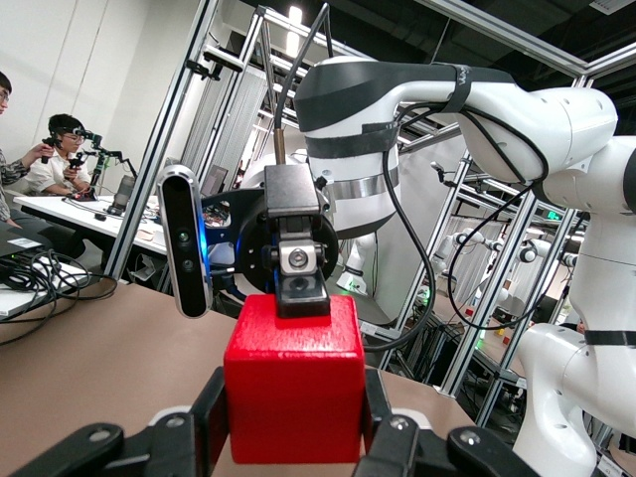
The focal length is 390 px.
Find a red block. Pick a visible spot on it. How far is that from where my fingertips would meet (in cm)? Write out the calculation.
Where the fingertips would meet: at (296, 388), depth: about 16.4 cm
Red block: at (294, 370), depth: about 13.1 cm
Ahead = object depth - fingertip depth = 13.1 - 16.4 = -3.3 cm
Right of the fingertips: about 0.1 cm
Down from the fingertips: about -1.9 cm
Total distance = sqrt(ahead^2 + right^2 + down^2) = sqrt((-3.3)^2 + 0.1^2 + (-1.9)^2) = 3.8 cm
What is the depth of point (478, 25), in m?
1.216
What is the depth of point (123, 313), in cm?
100.7
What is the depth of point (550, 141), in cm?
46.7
